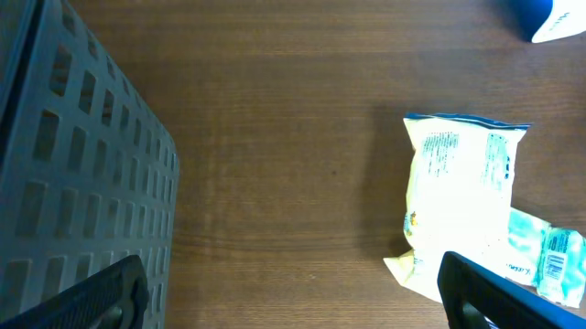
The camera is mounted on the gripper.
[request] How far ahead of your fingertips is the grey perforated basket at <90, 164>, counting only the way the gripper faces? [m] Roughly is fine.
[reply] Around 0.09 m forward.
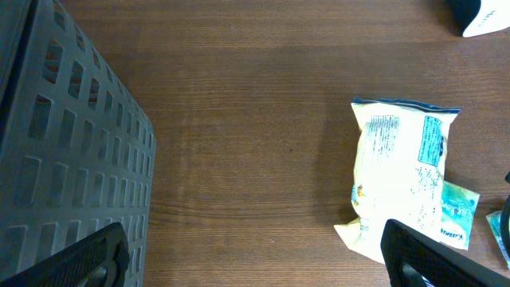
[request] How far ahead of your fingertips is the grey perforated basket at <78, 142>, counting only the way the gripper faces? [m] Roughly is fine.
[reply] Around 0.09 m forward.
